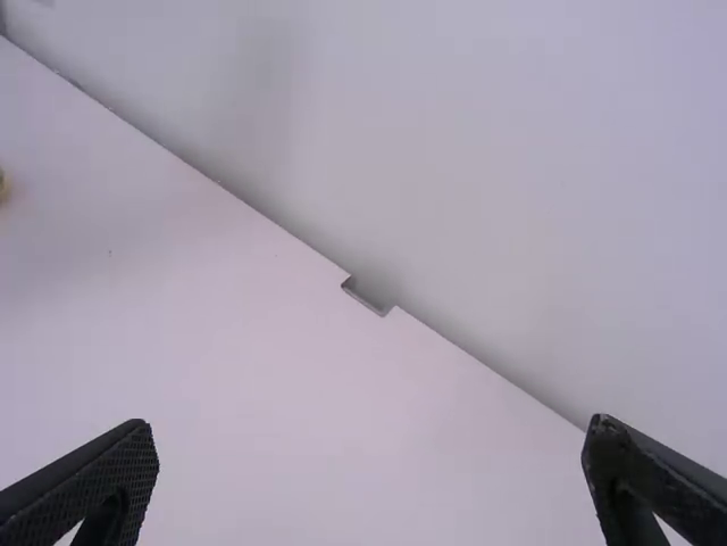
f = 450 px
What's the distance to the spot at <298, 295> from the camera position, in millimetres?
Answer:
503 millimetres.
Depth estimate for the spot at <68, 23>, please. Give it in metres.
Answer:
0.642 metres.
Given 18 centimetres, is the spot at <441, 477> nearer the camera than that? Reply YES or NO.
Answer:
NO.
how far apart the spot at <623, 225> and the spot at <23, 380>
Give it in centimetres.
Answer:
51.3 centimetres.
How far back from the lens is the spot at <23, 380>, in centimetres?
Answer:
34.6 centimetres.
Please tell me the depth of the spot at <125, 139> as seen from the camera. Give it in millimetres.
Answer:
609 millimetres.
